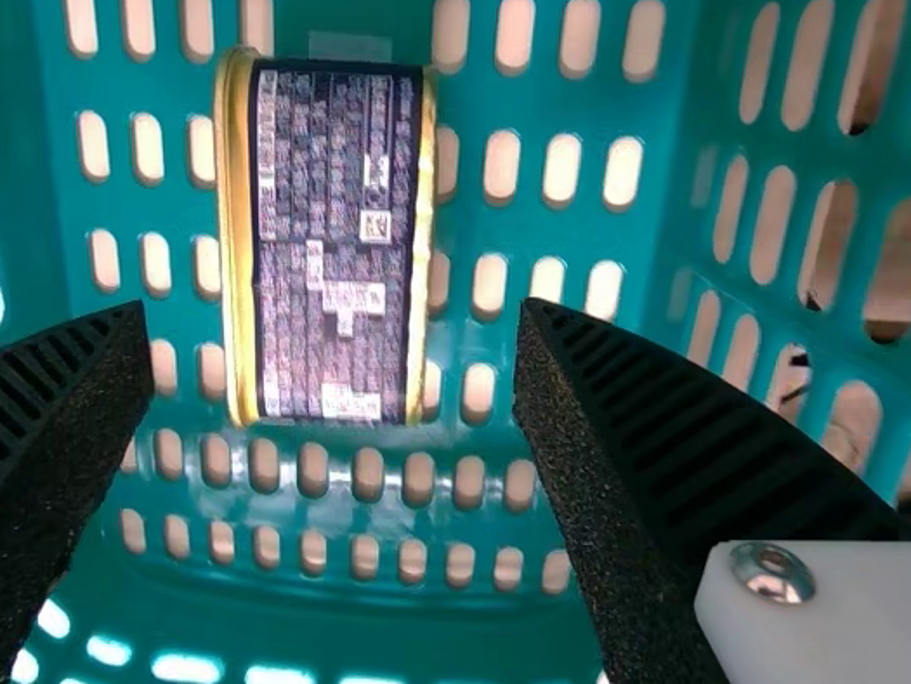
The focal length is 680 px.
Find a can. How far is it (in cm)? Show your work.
Pixel: (339, 238)
Endpoints: (324, 61), (324, 420)
Size in the image = 420 - 61 = 359 px
Actual size ≈ 8.9 cm
Depth = focal length * actual size / size in the image = 680 * 8.9 / 359 = 16.9 cm
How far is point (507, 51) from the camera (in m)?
0.19
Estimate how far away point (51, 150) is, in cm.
21.0
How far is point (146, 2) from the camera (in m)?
0.19
